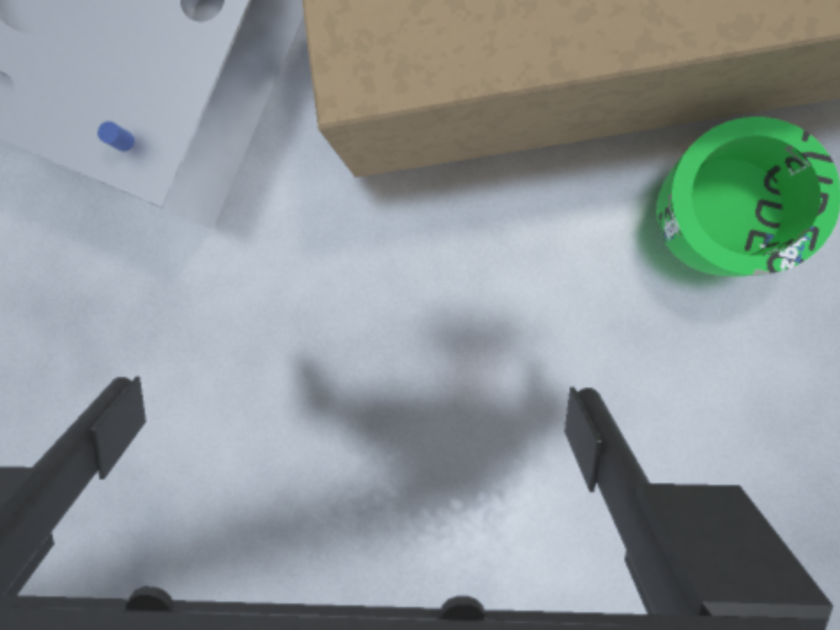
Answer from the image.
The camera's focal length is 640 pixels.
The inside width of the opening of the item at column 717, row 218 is 0.031m.
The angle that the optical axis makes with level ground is 85 deg.
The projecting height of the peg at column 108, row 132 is 0.008m.
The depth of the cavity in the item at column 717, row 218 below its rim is 0.017m.
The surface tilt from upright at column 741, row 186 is 90 deg.
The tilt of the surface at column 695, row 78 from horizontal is 90 deg.
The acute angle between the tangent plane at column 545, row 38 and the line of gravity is 90 deg.
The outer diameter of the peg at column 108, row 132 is 0.006m.
